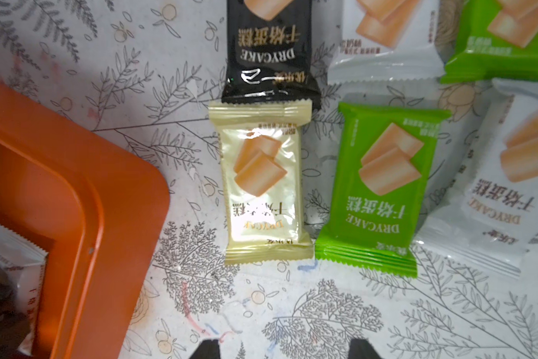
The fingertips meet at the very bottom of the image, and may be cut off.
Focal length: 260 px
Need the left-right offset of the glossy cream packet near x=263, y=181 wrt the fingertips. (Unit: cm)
1.2 cm left
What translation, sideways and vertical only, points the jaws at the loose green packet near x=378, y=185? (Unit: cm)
4.7 cm right; 3.7 cm up
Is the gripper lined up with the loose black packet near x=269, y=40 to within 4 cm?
no
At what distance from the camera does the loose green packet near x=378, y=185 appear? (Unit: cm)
roughly 13.3 cm
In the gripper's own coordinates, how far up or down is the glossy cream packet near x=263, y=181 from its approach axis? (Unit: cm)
3.6 cm up
